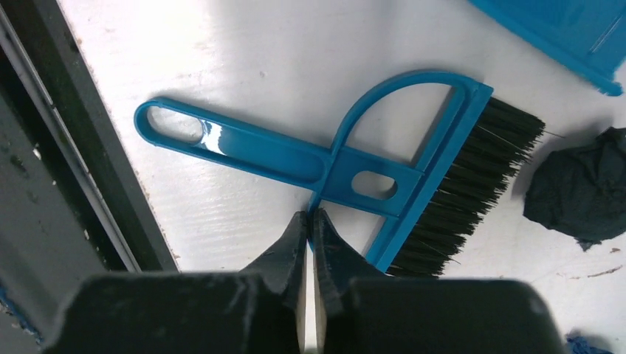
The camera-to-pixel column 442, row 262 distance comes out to 16 cm.
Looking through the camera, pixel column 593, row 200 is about 13 cm away.
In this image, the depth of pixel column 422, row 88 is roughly 12 cm.
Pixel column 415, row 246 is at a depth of 16 cm.
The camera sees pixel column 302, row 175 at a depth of 14 cm.
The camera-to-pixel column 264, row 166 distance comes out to 14 cm.
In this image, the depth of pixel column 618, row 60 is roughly 12 cm.
